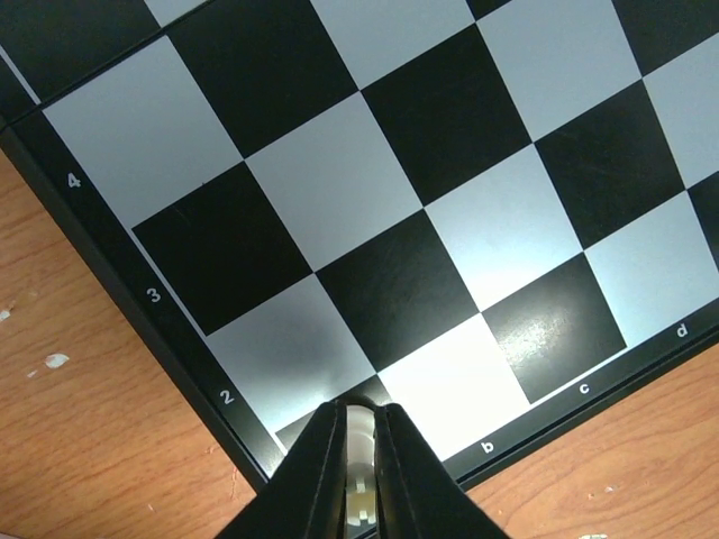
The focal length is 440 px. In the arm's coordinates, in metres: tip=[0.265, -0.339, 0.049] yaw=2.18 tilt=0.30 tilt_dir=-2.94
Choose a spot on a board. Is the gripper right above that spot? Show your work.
Board: at (393, 202)
Spot straight below the gripper: (362, 431)
Offset right in the picture ~ 0.011 m
Offset up in the picture ~ 0.049 m
Picture right, in the arm's axes = (cos(yaw), sin(yaw)) = (cos(2.18), sin(2.18)) = (-0.572, 0.820)
Picture up, in the arm's axes = (-sin(yaw), cos(yaw)) = (-0.820, -0.572)
Move = offset right * picture right + offset up * picture up = 0.011 * (-0.572, 0.820) + 0.049 * (-0.820, -0.572) = (-0.046, -0.019) m
Goal = tip + move = (0.265, -0.339) + (-0.046, -0.019) = (0.219, -0.358) m
Distance to move = sqrt((-0.046)**2 + (-0.019)**2) = 0.050 m
Lined up (within 0.02 m)? 0.050 >= 0.02, so no
